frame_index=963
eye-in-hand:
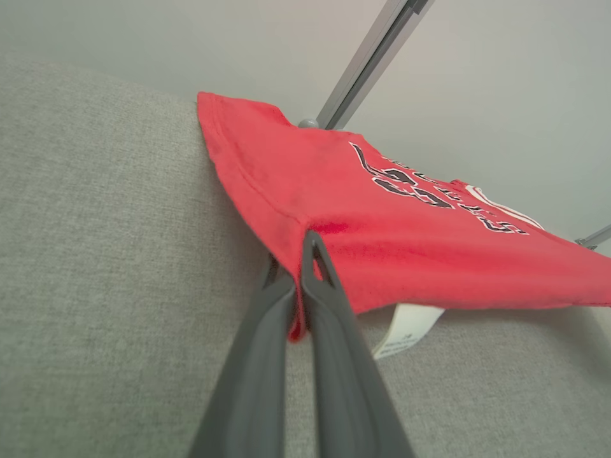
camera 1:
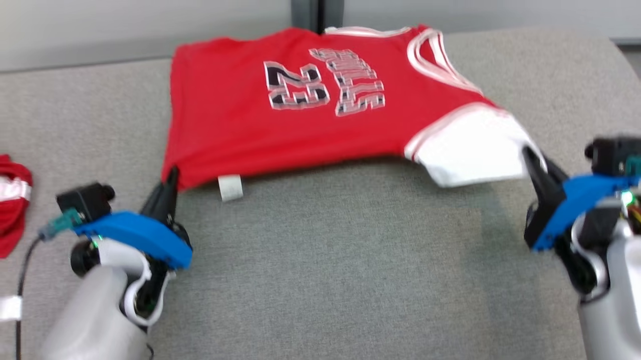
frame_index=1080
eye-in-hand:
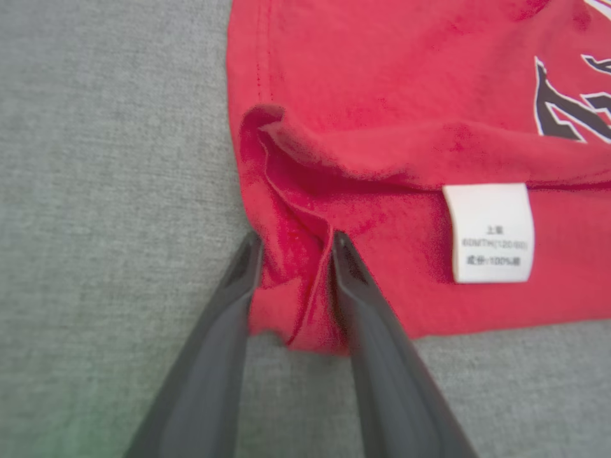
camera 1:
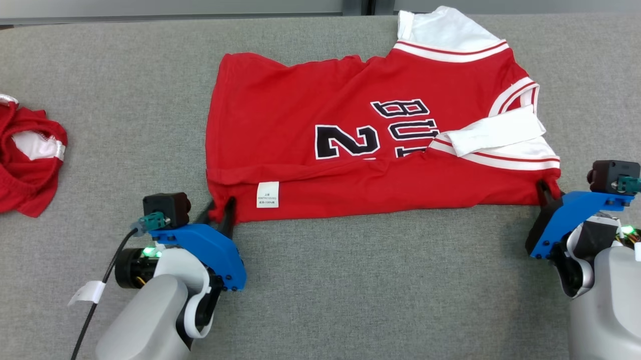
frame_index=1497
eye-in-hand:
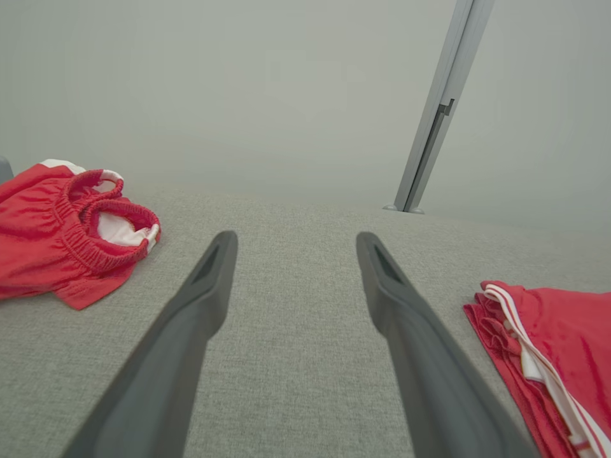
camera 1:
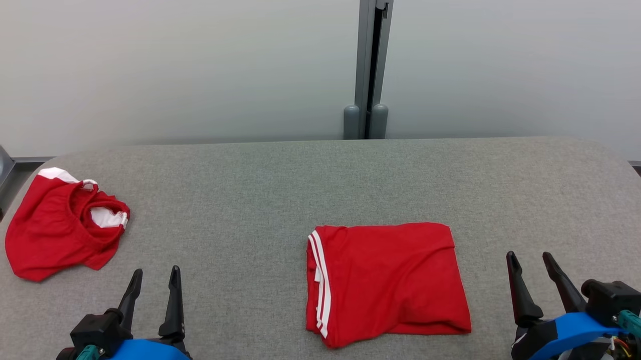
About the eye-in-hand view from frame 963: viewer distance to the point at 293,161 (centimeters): 20.6
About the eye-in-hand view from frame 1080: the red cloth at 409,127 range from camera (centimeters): 11.0
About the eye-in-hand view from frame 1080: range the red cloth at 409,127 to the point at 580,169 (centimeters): 7.5
